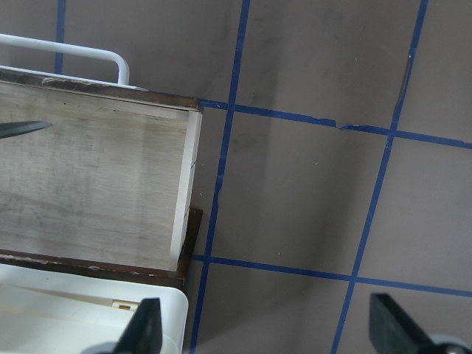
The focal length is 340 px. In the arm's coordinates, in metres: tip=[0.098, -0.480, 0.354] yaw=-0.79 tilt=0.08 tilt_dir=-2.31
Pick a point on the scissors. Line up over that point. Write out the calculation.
Scissors: pixel (15, 128)
Going straight down, the gripper lands at: (245, 174)
Offset right in the picture ≈ -0.248 m
Offset up in the picture ≈ 0.077 m
Picture right, in the arm's axes = (cos(yaw), sin(yaw)) = (cos(-0.79), sin(-0.79)) = (0.704, -0.710)
Picture up, in the arm's axes = (-sin(yaw), cos(yaw)) = (0.710, 0.704)
Move = offset right · picture right + offset up · picture up = -0.248 · (0.704, -0.710) + 0.077 · (0.710, 0.704) = (-0.120, 0.230) m
Target = tip + move = (0.098, -0.480) + (-0.120, 0.230) = (-0.022, -0.250) m
Distance to move = √((-0.120)² + 0.230²) = 0.259 m
Lined up already (within 0.02 m)? 0.259 ≥ 0.02, so no
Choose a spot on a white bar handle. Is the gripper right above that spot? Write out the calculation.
White bar handle: pixel (9, 40)
Going straight down, the gripper lands at: (245, 174)
Offset right in the picture ≈ -0.229 m
Offset up in the picture ≈ 0.162 m
Picture right, in the arm's axes = (cos(yaw), sin(yaw)) = (cos(-0.79), sin(-0.79)) = (0.704, -0.710)
Picture up, in the arm's axes = (-sin(yaw), cos(yaw)) = (0.710, 0.704)
Move = offset right · picture right + offset up · picture up = -0.229 · (0.704, -0.710) + 0.162 · (0.710, 0.704) = (-0.046, 0.277) m
Target = tip + move = (0.098, -0.480) + (-0.046, 0.277) = (0.052, -0.203) m
Distance to move = √((-0.046)² + 0.277²) = 0.281 m
Lined up (within 0.02 m)? 0.281 ≥ 0.02, so no
